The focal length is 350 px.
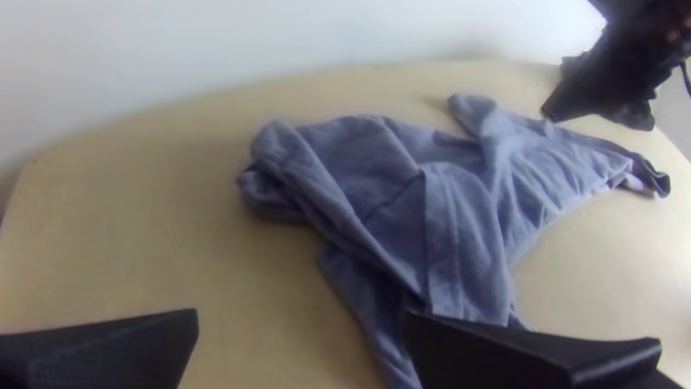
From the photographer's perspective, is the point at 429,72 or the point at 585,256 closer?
the point at 585,256

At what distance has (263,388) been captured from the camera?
195 mm

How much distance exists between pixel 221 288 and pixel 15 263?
0.841 feet

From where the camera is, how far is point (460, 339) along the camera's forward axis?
0.250 ft

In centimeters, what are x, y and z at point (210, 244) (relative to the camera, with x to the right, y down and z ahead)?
(-11.5, 4.1, 27.7)

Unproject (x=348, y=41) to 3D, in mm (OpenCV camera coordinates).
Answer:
(12, -291, 618)

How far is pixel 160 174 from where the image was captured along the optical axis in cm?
34.1

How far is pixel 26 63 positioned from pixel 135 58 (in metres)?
0.209

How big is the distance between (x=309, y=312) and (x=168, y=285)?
11.7 cm

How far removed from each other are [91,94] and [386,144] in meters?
0.512

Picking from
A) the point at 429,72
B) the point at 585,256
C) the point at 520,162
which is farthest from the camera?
the point at 429,72

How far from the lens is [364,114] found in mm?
432

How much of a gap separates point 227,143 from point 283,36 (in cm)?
28.7

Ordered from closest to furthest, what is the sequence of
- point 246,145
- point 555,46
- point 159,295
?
point 159,295 < point 246,145 < point 555,46

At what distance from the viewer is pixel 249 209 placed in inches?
12.11

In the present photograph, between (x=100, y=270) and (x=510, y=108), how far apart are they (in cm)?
56.1

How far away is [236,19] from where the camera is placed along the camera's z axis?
19.97 inches

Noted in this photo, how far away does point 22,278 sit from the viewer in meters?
0.230

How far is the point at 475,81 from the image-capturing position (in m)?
0.535

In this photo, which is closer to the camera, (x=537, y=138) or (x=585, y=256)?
(x=585, y=256)

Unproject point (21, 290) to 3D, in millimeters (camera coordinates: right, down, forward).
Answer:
(-316, 87, 220)

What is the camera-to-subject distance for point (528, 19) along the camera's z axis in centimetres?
72.1

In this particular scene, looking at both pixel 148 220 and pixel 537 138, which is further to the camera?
pixel 537 138
